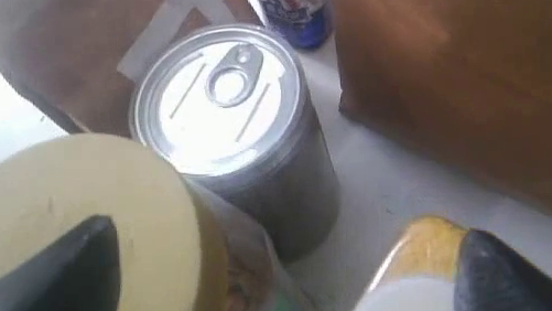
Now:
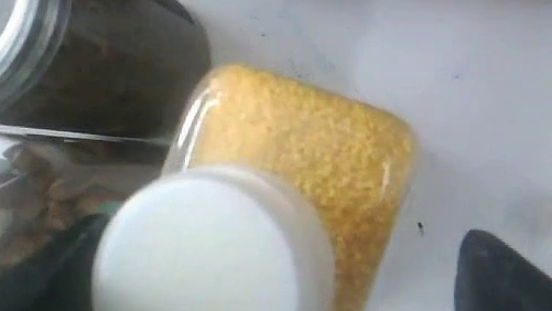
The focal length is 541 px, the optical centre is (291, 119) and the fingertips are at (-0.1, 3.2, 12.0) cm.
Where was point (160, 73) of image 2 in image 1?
[312, 210]
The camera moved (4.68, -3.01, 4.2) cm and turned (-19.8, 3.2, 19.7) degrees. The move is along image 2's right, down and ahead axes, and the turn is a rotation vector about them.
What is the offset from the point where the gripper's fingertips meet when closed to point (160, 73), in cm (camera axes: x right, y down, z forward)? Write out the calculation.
Same point in image 1: (312, 210)
Lens distortion: small
Without the rotation = (312, 210) rotated by (19.8, -3.2, -19.7) degrees = (279, 18)
Parallax in x = 279 - 160 = 119 px
Pixels from centre = 279 - 291 = -12 px
Depth = (focal length * move right - pixels from centre * move ahead) / parallax = (541 * 4.68 - (-12) * 4.2) / 119 = (2531.88 - (-50.4)) / 119 = 2582.28 / 119 = 21.7 cm
Right of the camera = (x - centre x) * depth / focal length = (160 - 291) * 21.7 / 541 = -5.3 cm
Down from the camera = (y - centre y) * depth / focal length = (73 - 119) * 21.7 / 541 = -1.8 cm
Offset = (right, down, depth) - fingertips = (-5.3, -1.8, 21.7) - (-0.1, 3.2, 12.0) = (-5.2, -5.0, 9.7) cm
Between the fingers? no
